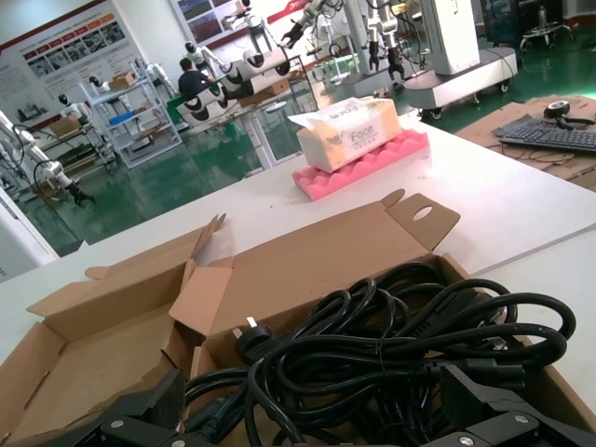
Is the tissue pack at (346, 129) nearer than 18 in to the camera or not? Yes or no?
No
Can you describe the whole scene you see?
You are looking over a white table with open cardboard boxes, one of them filled with black cables, and a tissue pack resting on pink foam further back. Behind the table is a room with a shiny green floor, several robot arms, a shelf unit and posters on the wall. A person in dark clothing is in the background.
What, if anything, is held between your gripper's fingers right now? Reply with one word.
Nothing
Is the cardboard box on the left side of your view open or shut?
Open
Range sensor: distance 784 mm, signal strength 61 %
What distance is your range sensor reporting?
The range sensor is reporting a distance of 784 mm.
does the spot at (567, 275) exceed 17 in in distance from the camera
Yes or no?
No
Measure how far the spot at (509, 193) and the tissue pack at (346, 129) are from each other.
Roughly 10.6 in
